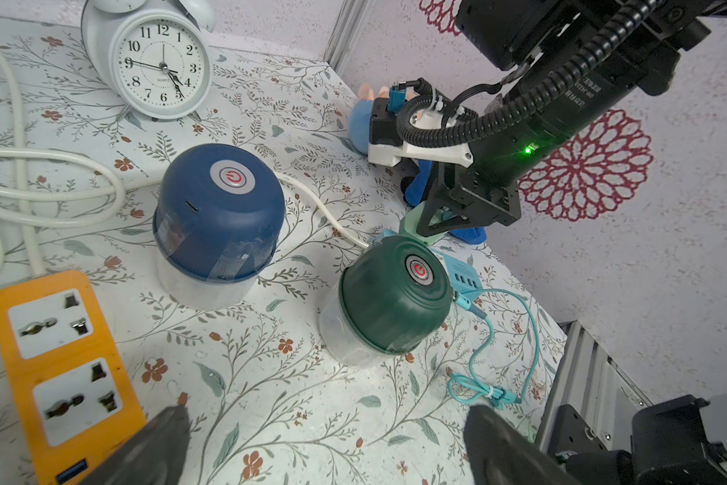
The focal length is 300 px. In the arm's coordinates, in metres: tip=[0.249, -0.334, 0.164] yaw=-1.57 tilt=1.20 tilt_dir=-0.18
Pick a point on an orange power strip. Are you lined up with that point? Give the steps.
Orange power strip: at (79, 409)
Going straight down, the gripper lands at: (237, 473)
Gap right in the picture ~ -0.098 m
Gap up in the picture ~ 0.021 m
Picture right, in the arm's axes = (cos(yaw), sin(yaw)) = (cos(-1.57), sin(-1.57)) = (0.001, -1.000)
Picture up, in the arm's axes = (-sin(yaw), cos(yaw)) = (1.000, 0.001)
Move = gap right * picture right + gap up * picture up = -0.098 * (0.001, -1.000) + 0.021 * (1.000, 0.001) = (0.021, 0.098) m
Target = tip + move = (0.249, -0.334) + (0.021, 0.098) = (0.270, -0.236) m
Distance to move = sqrt(0.021**2 + 0.098**2) = 0.100 m
Lined up (within 0.02 m)? 0.100 >= 0.02, so no
